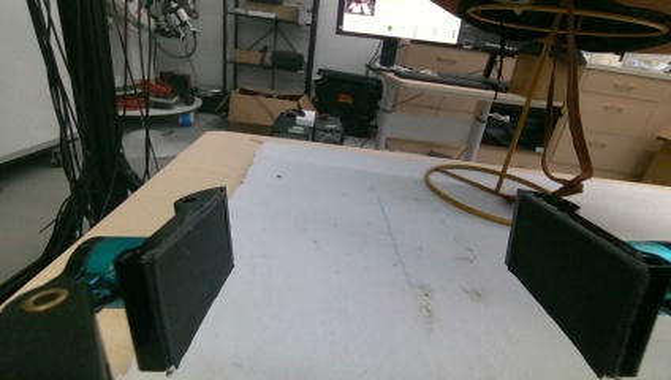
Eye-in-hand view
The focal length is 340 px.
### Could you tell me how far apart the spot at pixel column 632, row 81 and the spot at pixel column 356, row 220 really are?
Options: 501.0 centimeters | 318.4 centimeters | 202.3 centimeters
318.4 centimeters

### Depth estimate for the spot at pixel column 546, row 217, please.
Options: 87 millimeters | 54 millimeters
87 millimeters

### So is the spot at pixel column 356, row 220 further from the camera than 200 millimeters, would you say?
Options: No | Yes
Yes

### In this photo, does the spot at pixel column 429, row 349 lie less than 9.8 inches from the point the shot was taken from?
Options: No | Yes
Yes

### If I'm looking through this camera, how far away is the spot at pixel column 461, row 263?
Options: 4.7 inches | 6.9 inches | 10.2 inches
10.2 inches

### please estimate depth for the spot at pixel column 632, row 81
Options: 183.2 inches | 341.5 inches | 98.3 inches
98.3 inches

